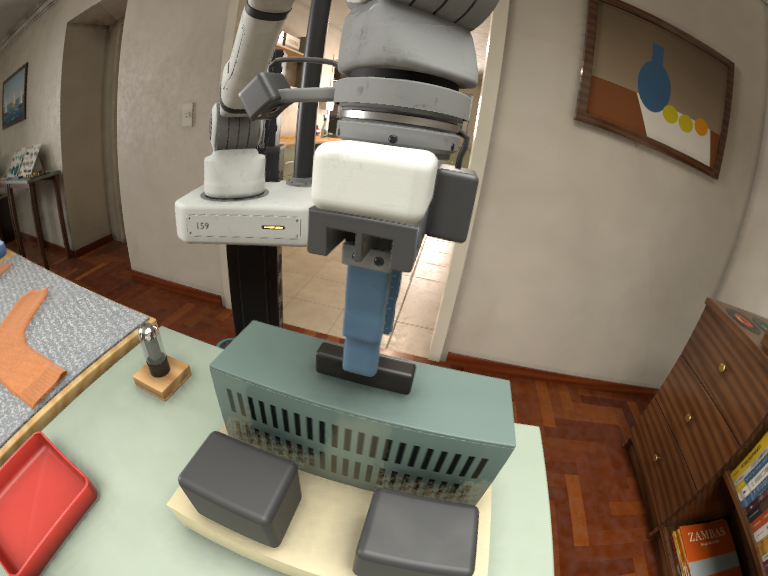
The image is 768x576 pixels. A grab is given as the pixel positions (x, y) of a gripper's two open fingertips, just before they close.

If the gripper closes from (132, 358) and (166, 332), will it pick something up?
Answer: Yes

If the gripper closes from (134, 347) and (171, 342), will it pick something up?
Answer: Yes

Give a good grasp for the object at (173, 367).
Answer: [[133, 347], [172, 347]]

